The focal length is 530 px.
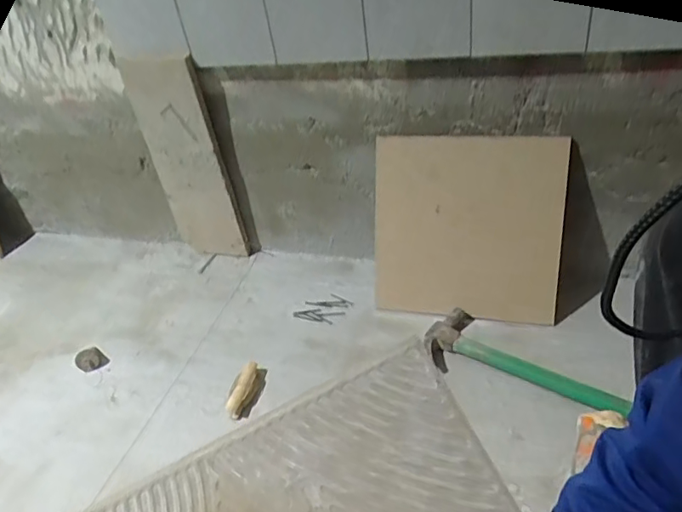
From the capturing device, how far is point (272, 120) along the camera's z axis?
3.094 feet

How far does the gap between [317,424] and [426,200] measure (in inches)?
22.59

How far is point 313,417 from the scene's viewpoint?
0.361 meters

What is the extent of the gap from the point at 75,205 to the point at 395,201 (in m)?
0.744

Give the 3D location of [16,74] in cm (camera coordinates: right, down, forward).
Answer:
(-61.5, -34.4, 100.6)

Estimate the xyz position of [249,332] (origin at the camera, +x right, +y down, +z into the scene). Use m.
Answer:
(-0.160, 0.134, 0.927)

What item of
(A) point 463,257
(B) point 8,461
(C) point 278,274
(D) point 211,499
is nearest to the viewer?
(D) point 211,499

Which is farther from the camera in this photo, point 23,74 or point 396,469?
point 23,74

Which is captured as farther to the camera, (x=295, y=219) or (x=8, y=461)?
(x=295, y=219)

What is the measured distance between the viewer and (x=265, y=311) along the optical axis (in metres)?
0.963

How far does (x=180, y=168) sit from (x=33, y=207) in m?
0.458

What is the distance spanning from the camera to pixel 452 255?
958 millimetres

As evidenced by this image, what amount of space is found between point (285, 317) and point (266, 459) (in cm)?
59.9

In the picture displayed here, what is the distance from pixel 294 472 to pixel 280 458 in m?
0.013

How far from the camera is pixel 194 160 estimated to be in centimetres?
98.1

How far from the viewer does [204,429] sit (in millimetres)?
772

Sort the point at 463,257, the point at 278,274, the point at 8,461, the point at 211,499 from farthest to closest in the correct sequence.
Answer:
the point at 278,274 > the point at 463,257 > the point at 8,461 > the point at 211,499

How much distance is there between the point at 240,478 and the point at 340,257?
0.720 metres

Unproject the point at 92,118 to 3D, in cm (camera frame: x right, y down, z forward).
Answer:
(-48.1, -26.6, 102.7)

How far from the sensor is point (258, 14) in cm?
80.7

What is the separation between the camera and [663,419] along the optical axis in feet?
1.075

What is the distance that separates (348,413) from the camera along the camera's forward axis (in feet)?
1.193

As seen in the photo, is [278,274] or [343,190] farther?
[278,274]
